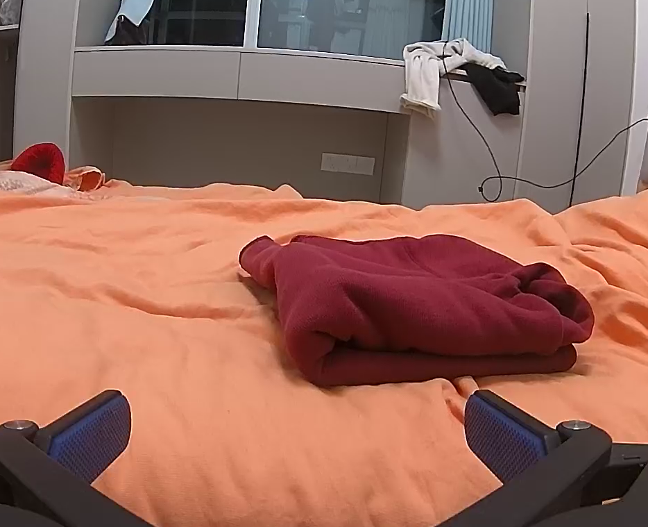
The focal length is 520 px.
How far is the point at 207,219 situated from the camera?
680 mm

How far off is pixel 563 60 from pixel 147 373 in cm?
219.9

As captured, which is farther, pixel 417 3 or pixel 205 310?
pixel 417 3

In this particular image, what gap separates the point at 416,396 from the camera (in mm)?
278

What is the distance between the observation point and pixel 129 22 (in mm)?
1942

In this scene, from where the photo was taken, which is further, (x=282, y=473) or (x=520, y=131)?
(x=520, y=131)

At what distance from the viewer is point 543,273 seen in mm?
403

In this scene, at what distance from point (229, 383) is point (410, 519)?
0.122 metres

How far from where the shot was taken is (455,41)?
2.094 metres

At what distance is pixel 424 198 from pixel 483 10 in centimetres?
109.8

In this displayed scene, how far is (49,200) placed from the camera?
63.1 cm

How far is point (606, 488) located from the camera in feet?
0.278

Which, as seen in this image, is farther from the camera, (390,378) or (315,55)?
(315,55)

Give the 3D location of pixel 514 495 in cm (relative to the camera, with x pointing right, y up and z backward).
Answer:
(3.1, -3.7, -7.3)

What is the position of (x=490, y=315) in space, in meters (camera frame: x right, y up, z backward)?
(0.102, -0.032, -0.304)

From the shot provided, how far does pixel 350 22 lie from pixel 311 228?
2.403m

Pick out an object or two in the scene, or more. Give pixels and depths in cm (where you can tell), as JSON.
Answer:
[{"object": "dark red garment", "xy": [420, 309], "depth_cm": 29.6}, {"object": "open wardrobe", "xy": [0, 21], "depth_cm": 189.1}, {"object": "window ledge", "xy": [236, 76]}]

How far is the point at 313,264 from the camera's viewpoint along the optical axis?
0.324 metres
